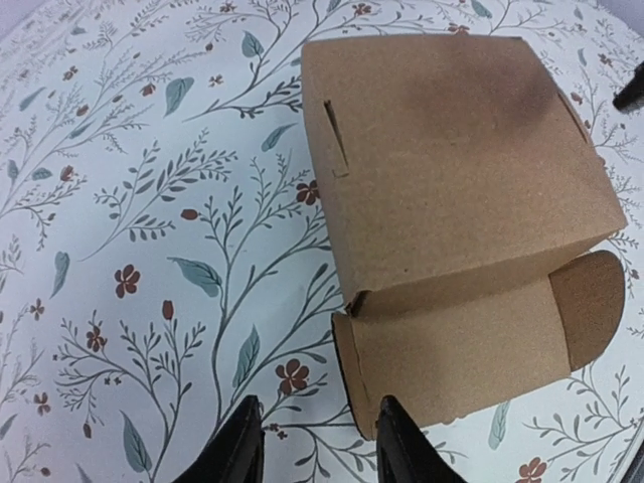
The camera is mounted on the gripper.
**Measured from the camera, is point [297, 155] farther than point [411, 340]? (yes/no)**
yes

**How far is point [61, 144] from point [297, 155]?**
about 0.169m

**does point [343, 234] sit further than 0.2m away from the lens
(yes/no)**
no

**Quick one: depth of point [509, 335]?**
about 0.143m

